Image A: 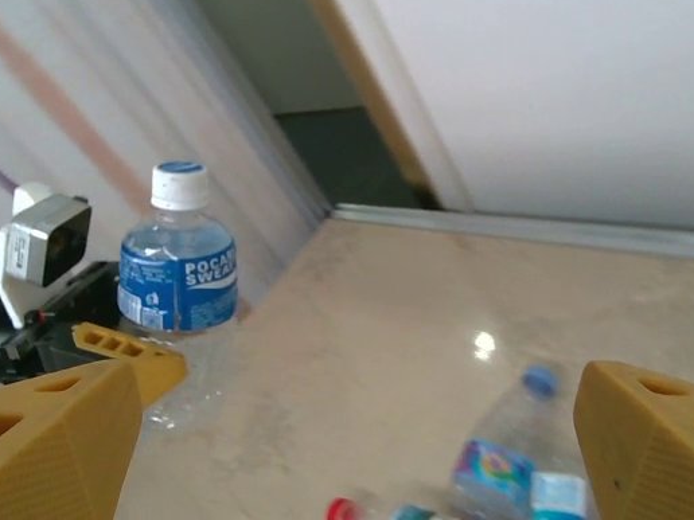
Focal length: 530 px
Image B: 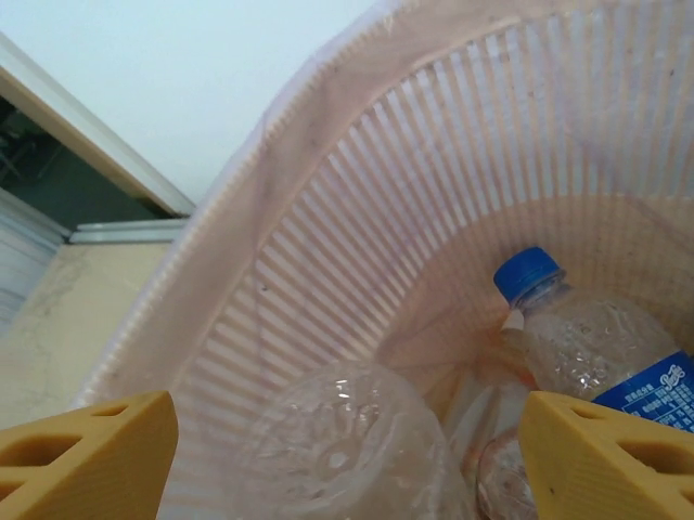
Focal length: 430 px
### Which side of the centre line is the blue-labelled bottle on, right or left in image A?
left

